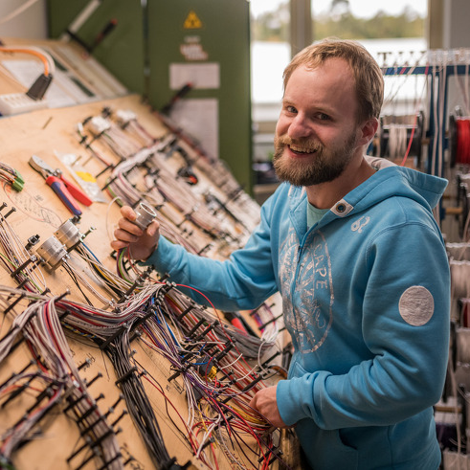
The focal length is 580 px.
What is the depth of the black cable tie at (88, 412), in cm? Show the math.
Edges: (77, 423), (97, 404)
Real span ≈ 5.5 cm
Span in pixels = √((97 - 77)² + (423 - 404)²) = 28 px
Depth = focal length × real span / span in pixels = 580 × 5.5 / 28 = 113.9 cm
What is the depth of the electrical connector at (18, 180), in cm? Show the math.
Edges: (20, 173), (15, 190)
Real span ≈ 5.4 cm
Span in pixels = √((20 - 15)² + (190 - 173)²) = 18 px
Depth = focal length × real span / span in pixels = 580 × 5.4 / 18 = 174.0 cm
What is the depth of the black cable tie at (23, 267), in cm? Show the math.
Edges: (12, 277), (35, 256)
Real span ≈ 7.7 cm
Span in pixels = √((35 - 12)² + (277 - 256)²) = 31 px
Depth = focal length × real span / span in pixels = 580 × 7.7 / 31 = 144.1 cm
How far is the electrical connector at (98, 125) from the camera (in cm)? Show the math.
Edges: (91, 132), (107, 119)
Real span ≈ 9.5 cm
Span in pixels = √((107 - 91)² + (132 - 119)²) = 21 px
Depth = focal length × real span / span in pixels = 580 × 9.5 / 21 = 262.4 cm
